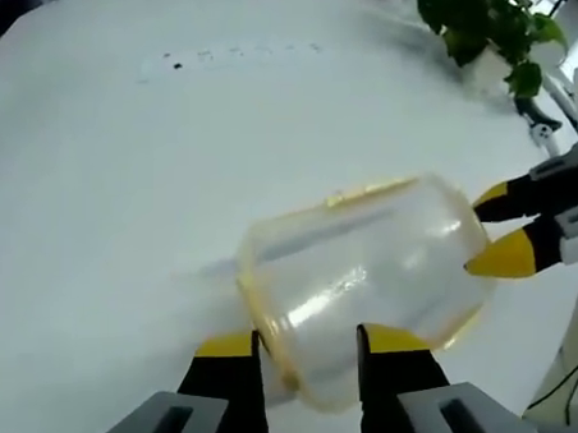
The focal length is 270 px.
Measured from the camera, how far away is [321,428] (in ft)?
0.512

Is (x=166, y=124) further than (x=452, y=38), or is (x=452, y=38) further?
(x=452, y=38)

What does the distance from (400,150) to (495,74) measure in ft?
1.155

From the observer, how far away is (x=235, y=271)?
197 millimetres

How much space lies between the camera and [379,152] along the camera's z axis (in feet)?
0.930

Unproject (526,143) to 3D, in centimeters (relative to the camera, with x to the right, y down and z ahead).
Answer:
(54.5, -16.3, 43.1)

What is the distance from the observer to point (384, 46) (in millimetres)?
423

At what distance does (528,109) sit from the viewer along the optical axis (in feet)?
1.572

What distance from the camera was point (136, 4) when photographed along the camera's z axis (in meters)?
0.345

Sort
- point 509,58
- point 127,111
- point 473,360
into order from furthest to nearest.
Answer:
point 509,58 → point 127,111 → point 473,360

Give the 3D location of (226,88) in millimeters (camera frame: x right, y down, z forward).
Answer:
(-72, -142, 276)

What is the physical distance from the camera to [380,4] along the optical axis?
58.4 cm

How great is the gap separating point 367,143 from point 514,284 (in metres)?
0.265

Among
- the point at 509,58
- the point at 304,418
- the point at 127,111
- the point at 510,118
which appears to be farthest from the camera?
the point at 510,118

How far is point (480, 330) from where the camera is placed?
214 mm

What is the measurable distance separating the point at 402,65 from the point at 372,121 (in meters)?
0.209

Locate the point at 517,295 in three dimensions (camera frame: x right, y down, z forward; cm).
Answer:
(28.5, 10.7, 24.2)

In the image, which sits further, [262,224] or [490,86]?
[490,86]

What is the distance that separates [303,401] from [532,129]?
775 millimetres

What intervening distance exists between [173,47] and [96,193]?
231mm

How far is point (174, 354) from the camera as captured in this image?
0.160 meters

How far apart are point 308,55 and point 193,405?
405 mm

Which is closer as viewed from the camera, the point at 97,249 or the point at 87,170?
the point at 97,249
